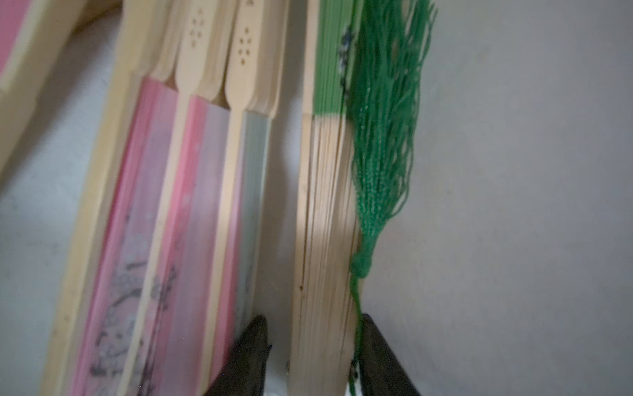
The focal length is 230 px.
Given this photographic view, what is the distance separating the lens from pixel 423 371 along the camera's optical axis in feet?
0.321

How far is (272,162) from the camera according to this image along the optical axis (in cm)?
9.5

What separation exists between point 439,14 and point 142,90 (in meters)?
0.118

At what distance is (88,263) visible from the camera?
2.76 inches

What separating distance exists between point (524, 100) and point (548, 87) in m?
0.012

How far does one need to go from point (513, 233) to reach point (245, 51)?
123 mm

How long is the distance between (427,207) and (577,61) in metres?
0.088

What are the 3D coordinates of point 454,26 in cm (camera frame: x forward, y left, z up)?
(9.9, -5.9, 6.8)

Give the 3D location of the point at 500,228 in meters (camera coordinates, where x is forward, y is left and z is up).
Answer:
(0.100, -0.078, -0.012)

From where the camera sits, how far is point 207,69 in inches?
2.83

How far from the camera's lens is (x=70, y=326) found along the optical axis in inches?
2.78

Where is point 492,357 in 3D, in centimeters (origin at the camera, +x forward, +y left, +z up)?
(9.8, -7.3, -6.2)

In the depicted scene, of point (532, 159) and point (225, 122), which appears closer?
point (225, 122)

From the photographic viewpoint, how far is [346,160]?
0.080 meters

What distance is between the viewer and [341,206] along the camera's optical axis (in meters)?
0.082

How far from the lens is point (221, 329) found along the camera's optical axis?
0.258 feet

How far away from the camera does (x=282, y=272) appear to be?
0.317 ft

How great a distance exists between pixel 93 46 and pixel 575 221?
0.198 metres
